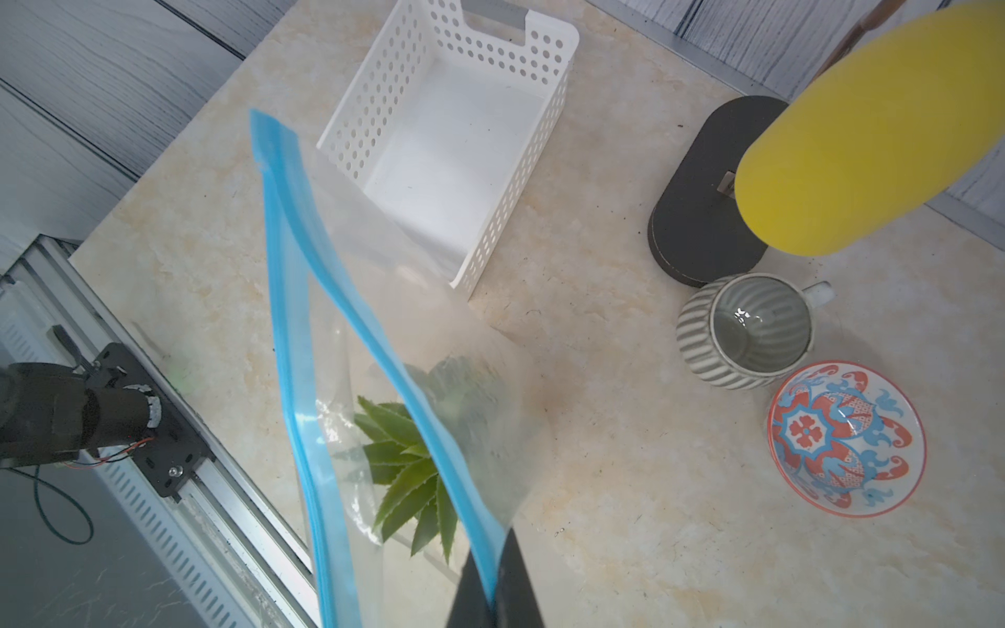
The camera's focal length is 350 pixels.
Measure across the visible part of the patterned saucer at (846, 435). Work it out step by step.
True size ≈ 11.4 cm
Opposite edges: (804, 498), (888, 381)
Size in pixels = √((888 − 804)² + (498 − 381)²) = 144 px
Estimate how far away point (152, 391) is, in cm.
42.6
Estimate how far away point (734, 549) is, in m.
0.336
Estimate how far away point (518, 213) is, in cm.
41.4
